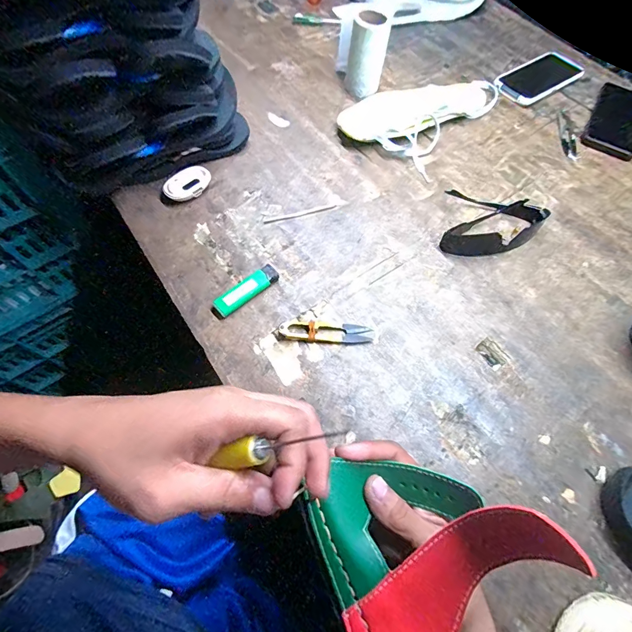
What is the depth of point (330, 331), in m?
0.39
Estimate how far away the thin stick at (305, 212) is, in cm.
47.9
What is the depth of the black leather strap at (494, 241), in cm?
46.7
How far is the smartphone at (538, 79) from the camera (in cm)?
62.3
